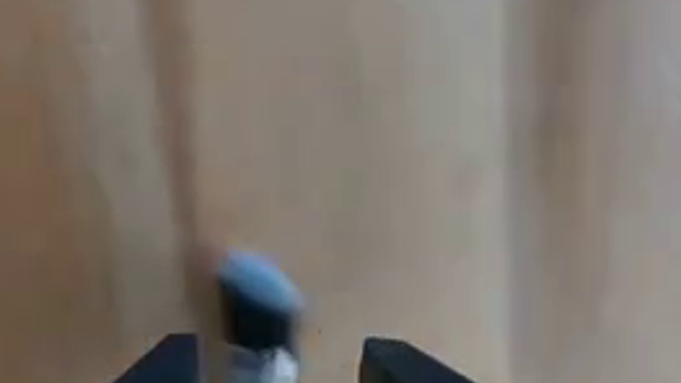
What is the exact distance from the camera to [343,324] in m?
0.121

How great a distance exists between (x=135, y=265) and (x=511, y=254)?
0.176 feet

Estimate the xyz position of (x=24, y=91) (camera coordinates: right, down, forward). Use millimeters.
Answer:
(-39, -12, 100)

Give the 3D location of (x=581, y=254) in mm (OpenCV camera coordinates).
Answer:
(34, 9, 129)

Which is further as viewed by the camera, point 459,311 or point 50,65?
point 459,311

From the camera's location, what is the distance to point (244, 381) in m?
0.119

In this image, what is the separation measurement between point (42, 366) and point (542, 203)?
7.4 centimetres

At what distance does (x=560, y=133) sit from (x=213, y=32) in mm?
50

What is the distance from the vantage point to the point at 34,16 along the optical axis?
9.8 centimetres

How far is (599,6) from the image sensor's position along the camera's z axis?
119 mm

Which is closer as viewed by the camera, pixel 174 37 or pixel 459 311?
pixel 174 37

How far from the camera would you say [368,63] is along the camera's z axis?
11.2 centimetres

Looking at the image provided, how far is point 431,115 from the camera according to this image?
4.58 inches

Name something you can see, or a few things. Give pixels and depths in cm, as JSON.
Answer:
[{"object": "brush", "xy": [255, 376], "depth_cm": 11.9}]

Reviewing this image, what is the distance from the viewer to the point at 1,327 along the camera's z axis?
10.7 centimetres

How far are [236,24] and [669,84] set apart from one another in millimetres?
61

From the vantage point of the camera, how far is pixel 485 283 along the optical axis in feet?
0.412
